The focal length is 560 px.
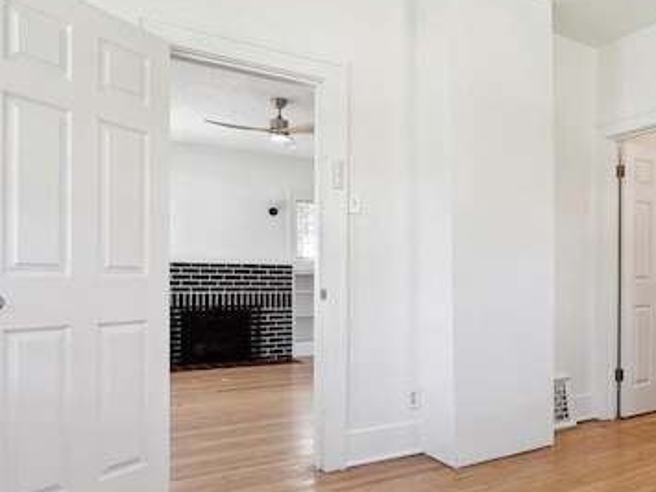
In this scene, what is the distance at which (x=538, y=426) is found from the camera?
301cm

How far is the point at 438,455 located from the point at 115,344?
5.45ft

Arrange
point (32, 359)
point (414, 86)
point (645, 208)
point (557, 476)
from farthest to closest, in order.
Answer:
point (645, 208) > point (414, 86) > point (557, 476) > point (32, 359)

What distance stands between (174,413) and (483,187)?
280cm

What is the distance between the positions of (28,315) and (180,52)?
1.30 m

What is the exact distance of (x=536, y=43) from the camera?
317cm

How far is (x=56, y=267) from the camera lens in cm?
212

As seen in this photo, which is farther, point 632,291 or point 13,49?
point 632,291

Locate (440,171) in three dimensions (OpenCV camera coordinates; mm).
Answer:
(597, -390, 2924)

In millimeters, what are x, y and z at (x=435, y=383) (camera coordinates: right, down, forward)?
(576, 739, 2929)

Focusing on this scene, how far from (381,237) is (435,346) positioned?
2.14 ft

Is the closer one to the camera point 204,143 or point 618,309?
point 618,309

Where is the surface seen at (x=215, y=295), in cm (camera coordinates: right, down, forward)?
(-130, 61, 710)

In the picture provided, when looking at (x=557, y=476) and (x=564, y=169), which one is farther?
(x=564, y=169)

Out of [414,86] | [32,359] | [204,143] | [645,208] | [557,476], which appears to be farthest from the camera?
[204,143]

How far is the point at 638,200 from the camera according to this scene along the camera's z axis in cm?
372

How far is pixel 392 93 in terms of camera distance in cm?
312

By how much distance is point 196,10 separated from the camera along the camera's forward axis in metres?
2.72

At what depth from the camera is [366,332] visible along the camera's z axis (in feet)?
9.73

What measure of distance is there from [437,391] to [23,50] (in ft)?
7.36

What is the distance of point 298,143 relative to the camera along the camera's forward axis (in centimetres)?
663

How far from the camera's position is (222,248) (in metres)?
7.18

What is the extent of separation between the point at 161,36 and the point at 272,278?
4.92m
